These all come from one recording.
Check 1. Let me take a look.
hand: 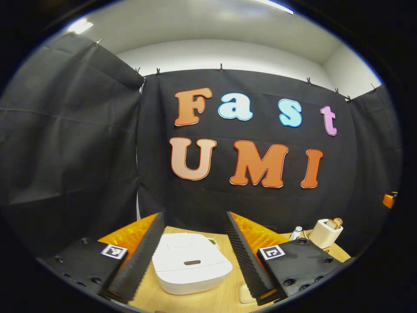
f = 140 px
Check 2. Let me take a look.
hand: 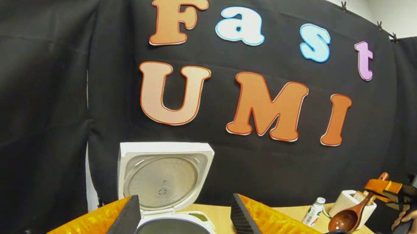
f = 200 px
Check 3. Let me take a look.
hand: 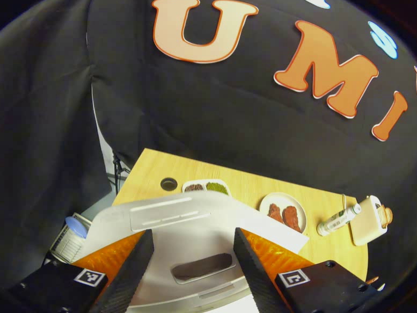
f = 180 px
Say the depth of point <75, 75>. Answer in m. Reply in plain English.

Roughly 0.43 metres from the viewpoint.

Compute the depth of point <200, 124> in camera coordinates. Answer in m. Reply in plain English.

Roughly 0.65 metres from the viewpoint.

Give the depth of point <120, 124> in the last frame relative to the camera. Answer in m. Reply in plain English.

The depth is 0.71 metres.

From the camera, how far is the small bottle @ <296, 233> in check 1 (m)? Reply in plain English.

I'd estimate 0.49 metres.

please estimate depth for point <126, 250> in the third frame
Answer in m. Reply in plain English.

About 0.10 metres from the camera.

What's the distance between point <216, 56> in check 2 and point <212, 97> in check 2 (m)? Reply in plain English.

Best guess: 0.21 metres.

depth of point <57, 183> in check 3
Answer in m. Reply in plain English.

It's roughly 0.52 metres from the lens.

